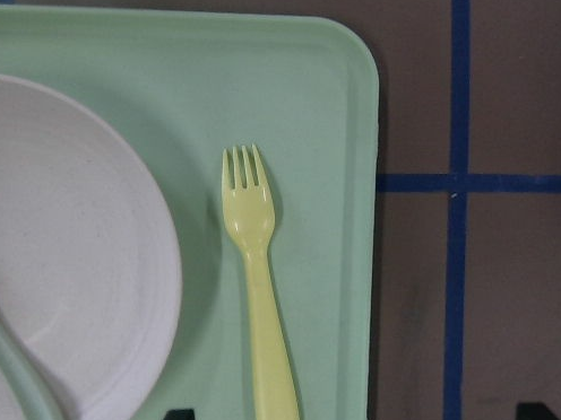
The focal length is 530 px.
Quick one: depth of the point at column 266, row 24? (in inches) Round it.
approximately 11in
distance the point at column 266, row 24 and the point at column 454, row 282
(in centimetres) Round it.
approximately 17cm
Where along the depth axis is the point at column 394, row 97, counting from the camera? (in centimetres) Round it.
approximately 28cm
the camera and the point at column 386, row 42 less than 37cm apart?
yes
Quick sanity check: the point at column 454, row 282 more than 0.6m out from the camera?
no
